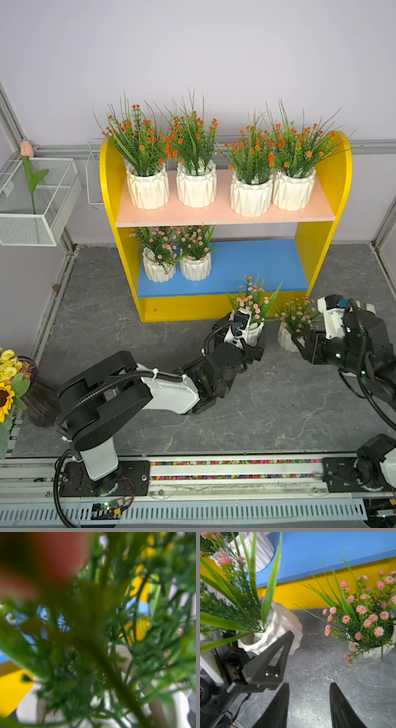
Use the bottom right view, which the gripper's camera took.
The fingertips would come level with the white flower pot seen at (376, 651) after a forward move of 9 centimetres.
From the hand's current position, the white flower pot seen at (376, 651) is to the right.
